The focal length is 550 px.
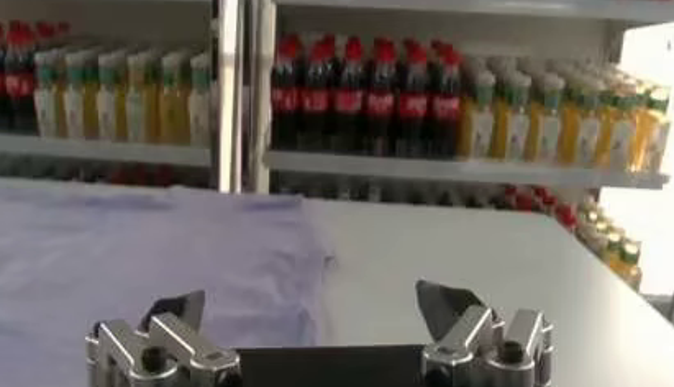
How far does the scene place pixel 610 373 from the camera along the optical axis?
0.336 m

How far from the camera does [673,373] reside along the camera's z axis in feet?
1.131

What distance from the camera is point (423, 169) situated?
2.883 feet

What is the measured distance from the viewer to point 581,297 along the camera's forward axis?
418 millimetres

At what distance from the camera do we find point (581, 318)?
39.1 centimetres
